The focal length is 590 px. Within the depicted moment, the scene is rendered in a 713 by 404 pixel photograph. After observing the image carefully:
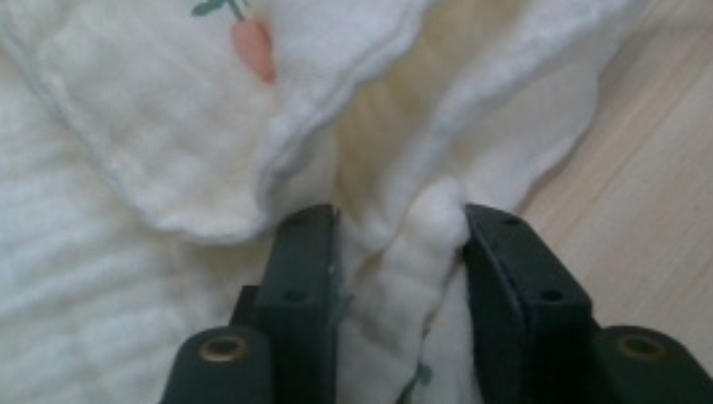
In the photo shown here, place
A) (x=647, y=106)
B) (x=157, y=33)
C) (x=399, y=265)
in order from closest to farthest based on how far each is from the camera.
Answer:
(x=399, y=265) → (x=157, y=33) → (x=647, y=106)

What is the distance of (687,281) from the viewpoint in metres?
0.118

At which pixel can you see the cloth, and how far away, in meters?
(108, 138), 0.101 meters

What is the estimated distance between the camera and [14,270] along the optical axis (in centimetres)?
9.3

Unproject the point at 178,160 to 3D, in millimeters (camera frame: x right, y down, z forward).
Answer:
(-31, -7, 100)

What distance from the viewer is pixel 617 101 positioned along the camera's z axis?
13.4 cm

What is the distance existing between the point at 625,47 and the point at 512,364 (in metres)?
0.097

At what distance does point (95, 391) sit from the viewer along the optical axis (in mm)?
87

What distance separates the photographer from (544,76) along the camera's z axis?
119 mm

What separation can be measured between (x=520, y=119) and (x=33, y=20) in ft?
0.315

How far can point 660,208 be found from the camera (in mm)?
125

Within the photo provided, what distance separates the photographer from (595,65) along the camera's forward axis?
126mm

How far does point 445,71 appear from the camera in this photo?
0.369ft

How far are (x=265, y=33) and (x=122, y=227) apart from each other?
47 mm

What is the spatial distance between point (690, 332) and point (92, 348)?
109 mm

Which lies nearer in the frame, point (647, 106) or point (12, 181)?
point (12, 181)

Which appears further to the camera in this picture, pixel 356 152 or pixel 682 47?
pixel 682 47

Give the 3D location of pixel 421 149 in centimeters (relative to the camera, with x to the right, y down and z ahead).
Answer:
(1.1, -0.9, 10.4)
